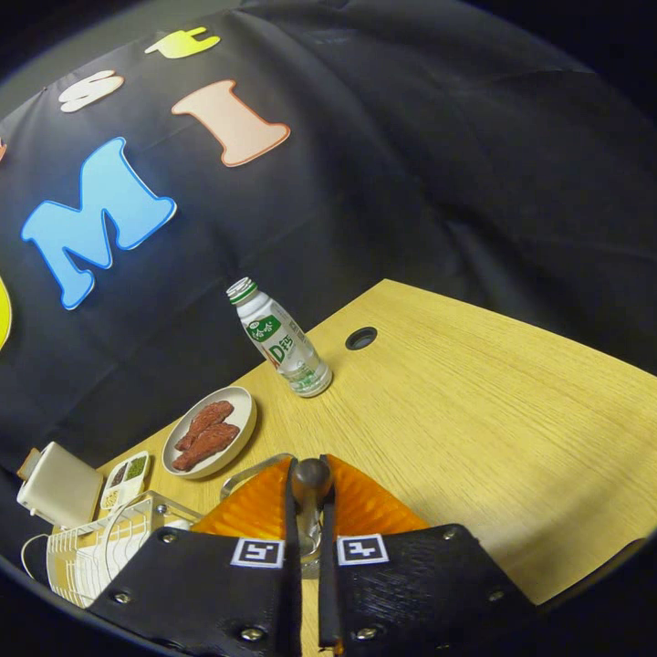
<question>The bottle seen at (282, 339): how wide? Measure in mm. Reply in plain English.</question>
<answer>For the bottle seen at (282, 339), the width is 57 mm.</answer>
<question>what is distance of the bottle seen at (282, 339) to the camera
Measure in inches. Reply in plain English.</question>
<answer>The range from the camera to the bottle seen at (282, 339) is 13.6 in.</answer>
